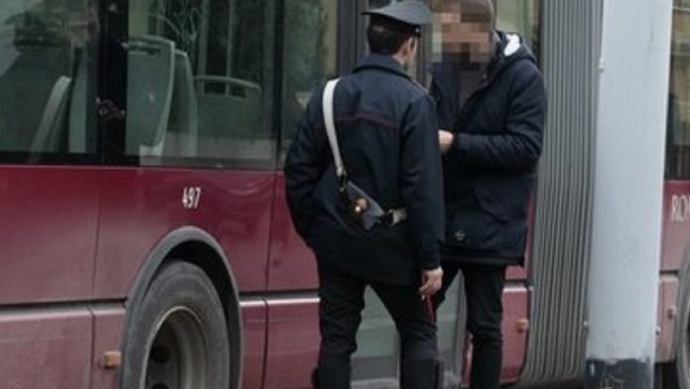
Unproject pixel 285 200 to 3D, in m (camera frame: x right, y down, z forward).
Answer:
(-0.25, 0.03, 17.07)

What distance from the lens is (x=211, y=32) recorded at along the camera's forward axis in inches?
655

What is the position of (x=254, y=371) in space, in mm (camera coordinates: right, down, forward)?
(-387, 760, 17151)

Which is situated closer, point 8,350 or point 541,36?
point 8,350

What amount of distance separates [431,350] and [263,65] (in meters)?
2.59

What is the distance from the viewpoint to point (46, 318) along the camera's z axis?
14.7 m

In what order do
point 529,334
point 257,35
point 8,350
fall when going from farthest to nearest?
point 529,334 > point 257,35 > point 8,350

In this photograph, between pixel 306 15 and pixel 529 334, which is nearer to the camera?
pixel 306 15

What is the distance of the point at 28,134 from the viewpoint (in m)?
14.6

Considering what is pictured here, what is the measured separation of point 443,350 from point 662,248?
172 inches

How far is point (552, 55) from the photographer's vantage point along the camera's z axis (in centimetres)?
2166

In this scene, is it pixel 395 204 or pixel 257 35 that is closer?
pixel 395 204

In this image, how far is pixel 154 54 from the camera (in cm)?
1595

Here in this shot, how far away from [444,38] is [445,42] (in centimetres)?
3

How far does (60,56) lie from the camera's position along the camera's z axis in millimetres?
14934

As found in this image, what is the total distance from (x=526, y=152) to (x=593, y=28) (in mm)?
7012

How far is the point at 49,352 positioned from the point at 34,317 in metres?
0.22

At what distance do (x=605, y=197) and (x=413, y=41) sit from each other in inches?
46.9

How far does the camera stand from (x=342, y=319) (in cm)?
1484

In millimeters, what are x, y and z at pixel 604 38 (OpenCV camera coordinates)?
(1018, -608, 15634)

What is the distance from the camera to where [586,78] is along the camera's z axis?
874 inches

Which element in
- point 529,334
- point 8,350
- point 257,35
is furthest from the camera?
point 529,334

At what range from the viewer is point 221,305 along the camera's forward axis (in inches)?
657
